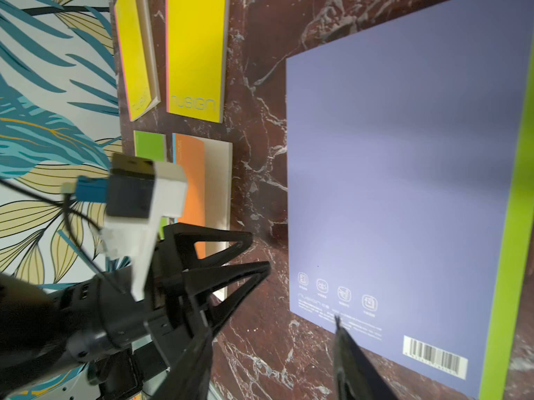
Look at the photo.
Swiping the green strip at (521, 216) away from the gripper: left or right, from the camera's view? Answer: Right.
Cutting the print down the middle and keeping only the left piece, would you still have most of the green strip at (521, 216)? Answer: No.
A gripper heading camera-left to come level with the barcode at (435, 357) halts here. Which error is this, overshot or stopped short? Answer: Overshot.
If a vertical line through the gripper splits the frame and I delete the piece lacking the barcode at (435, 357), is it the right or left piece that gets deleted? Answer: Left.
